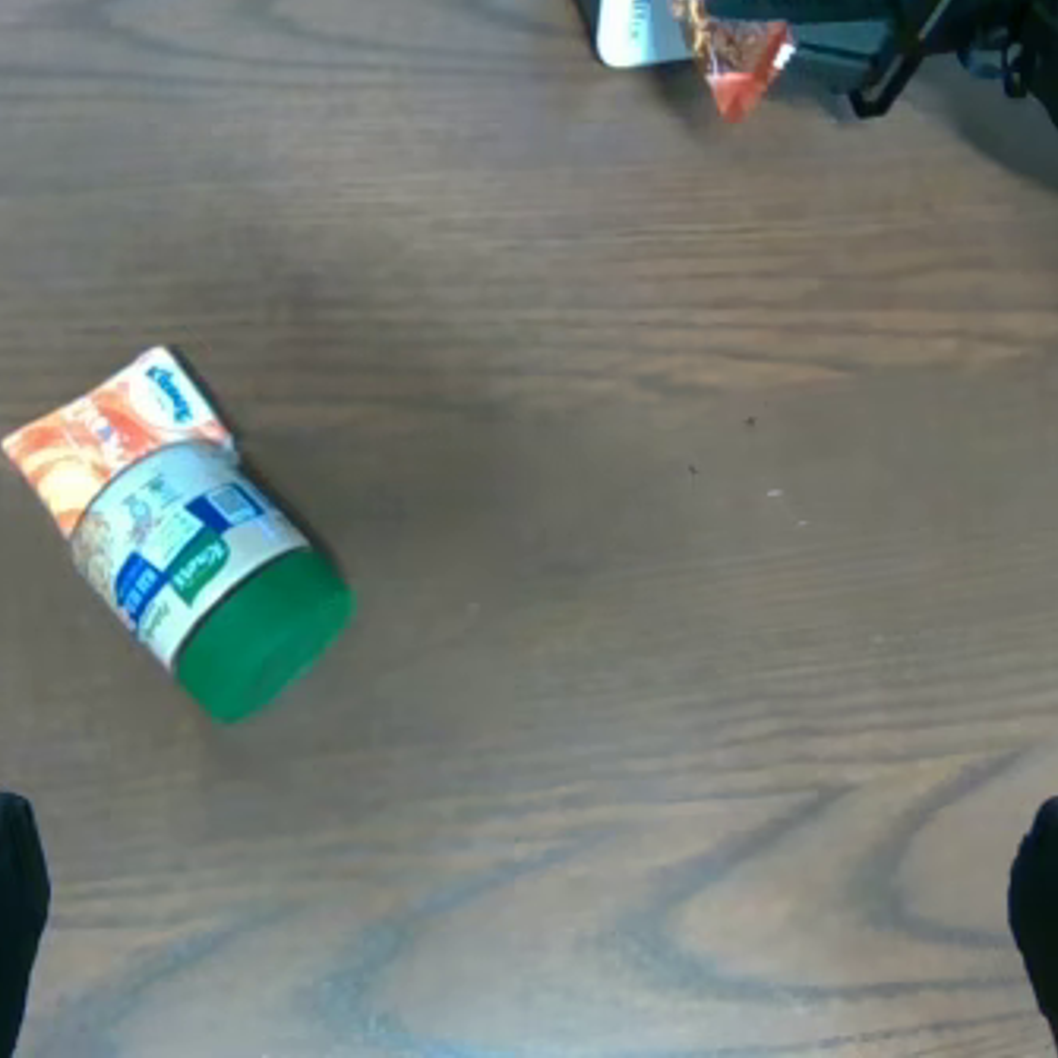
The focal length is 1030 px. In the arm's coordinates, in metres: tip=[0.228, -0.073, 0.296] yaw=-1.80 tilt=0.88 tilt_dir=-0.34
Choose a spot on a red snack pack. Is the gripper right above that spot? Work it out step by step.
Red snack pack: at (762, 42)
Where the gripper would land: (405, 920)
Error right in the image ≈ 0.136 m
Error up in the image ≈ 0.357 m
Image right, in the arm's axes = (cos(yaw), sin(yaw)) = (cos(-1.80), sin(-1.80)) = (-0.227, -0.974)
Image up, in the arm's axes = (-sin(yaw), cos(yaw)) = (0.974, -0.227)
Move = error right · image right + error up · image up = 0.136 · (-0.227, -0.974) + 0.357 · (0.974, -0.227) = (0.317, -0.214) m
Target = tip + move = (0.228, -0.073) + (0.317, -0.214) = (0.545, -0.287) m
Distance to move = √(0.317² + (-0.214)²) = 0.382 m
Lined up (within 0.02 m)? 0.382 ≥ 0.02, so no
